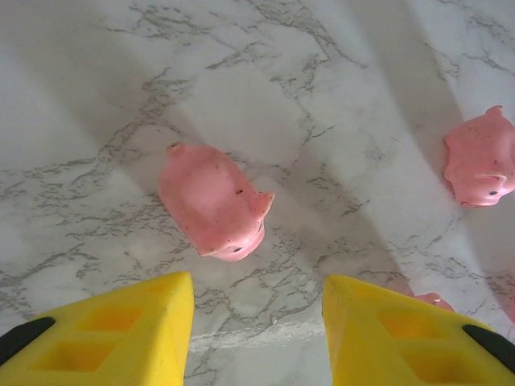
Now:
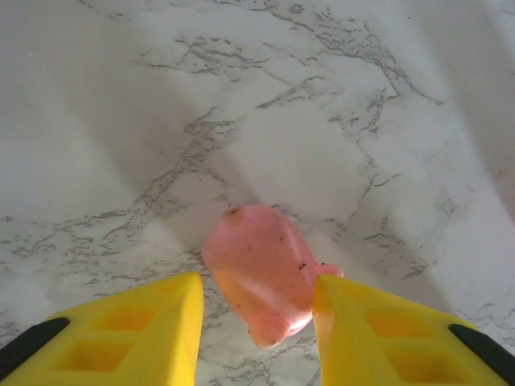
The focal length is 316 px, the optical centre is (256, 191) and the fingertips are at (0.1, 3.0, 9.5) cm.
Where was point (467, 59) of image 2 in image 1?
[386, 30]
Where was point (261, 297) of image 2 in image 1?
[203, 217]
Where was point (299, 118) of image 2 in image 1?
[244, 78]
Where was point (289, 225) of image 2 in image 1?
[225, 158]
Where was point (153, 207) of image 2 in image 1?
[116, 156]
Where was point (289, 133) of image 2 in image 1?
[236, 91]
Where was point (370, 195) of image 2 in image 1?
[309, 144]
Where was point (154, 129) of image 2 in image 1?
[114, 86]
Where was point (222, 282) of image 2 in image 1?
[171, 208]
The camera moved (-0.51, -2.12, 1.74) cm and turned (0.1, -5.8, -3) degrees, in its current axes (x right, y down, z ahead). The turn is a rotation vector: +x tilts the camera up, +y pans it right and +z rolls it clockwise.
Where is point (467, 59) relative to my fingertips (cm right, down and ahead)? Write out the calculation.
In image 1: (386, 30)
Lens distortion: small
Without the rotation = (386, 30) rotated by (-0.1, 5.8, 3) degrees = (434, 31)
Shift in x = 434 - 467 = -33 px
Pixels from centre = 434 - 256 = 178 px
Depth = (focal length × move right - pixels from centre × move ahead) / shift = (316 × (-0.51) - 178 × 1.74) / (-33) = (-161.16 - 309.72) / (-33) = -470.88 / (-33) = 14.3 cm
Right of the camera ≈ 9.7 cm
Down from the camera ≈ -6.1 cm
Offset = (right, down, depth) - fingertips = (9.7, -6.1, 14.3) - (0.1, 3.0, 9.5) = (9.6, -9.1, 4.8) cm
Between the fingers? no
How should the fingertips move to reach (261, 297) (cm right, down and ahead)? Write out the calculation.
In image 1: (203, 217)
Lens distortion: small
Without the rotation = (203, 217) rotated by (-0.1, 5.8, 3) degrees = (234, 215)
Shift in y = 215 - 297 = -82 px
Pixels from centre = 215 - 191 = 24 px
Depth = (focal length × move down - pixels from centre × move ahead) / shift = (316 × (-2.12) - 24 × 1.74) / (-82) = (-669.92 - 41.76) / (-82) = -711.68 / (-82) = 8.7 cm
Right of the camera = (x - centre x) × depth / focal length = (261 - 256) × 8.7 / 316 = 0.1 cm
Down from the camera = (y - centre y) × depth / focal length = (297 - 191) × 8.7 / 316 = 2.9 cm
Offset = (right, down, depth) - fingertips = (0.1, 2.9, 8.7) - (0.1, 3.0, 9.5) = (0.0, -0.1, -0.8) cm
Between the fingers? yes
